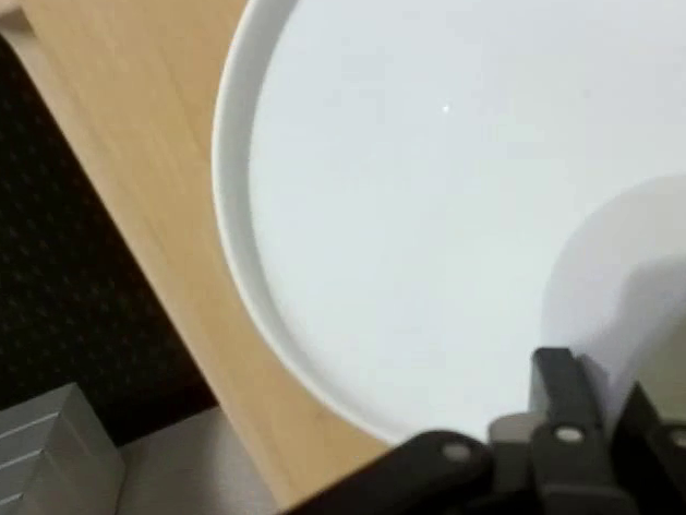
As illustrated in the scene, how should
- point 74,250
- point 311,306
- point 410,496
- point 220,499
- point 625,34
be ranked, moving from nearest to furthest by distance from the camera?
point 410,496 < point 625,34 < point 311,306 < point 220,499 < point 74,250

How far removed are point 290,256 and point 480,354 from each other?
0.091m

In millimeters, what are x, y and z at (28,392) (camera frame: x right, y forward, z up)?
(-431, 1168, -189)

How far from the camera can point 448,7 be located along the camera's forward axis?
29.2cm

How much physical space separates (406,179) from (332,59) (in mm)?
52

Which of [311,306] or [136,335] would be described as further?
[136,335]

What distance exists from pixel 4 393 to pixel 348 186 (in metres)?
0.994

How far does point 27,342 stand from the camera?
1144 mm

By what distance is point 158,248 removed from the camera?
1.071 feet

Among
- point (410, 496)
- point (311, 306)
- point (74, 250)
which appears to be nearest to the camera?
point (410, 496)

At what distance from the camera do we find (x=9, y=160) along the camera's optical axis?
1.068 metres

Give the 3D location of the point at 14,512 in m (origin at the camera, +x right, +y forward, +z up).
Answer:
(-0.293, 0.753, -0.231)

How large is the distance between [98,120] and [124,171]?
2.0 cm

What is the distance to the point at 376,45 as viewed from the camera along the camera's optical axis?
29.5 cm

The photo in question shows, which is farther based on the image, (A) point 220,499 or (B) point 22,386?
(B) point 22,386

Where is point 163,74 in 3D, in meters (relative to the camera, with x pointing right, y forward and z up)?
(-0.063, 0.303, 0.065)

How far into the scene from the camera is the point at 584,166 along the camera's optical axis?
314 mm

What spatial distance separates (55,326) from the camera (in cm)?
113.8

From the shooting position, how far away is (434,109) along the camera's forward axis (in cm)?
30.4

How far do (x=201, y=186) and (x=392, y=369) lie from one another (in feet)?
0.351

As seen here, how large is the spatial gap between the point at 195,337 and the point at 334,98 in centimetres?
13.0

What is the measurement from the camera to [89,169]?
347mm

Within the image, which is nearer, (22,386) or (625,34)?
(625,34)
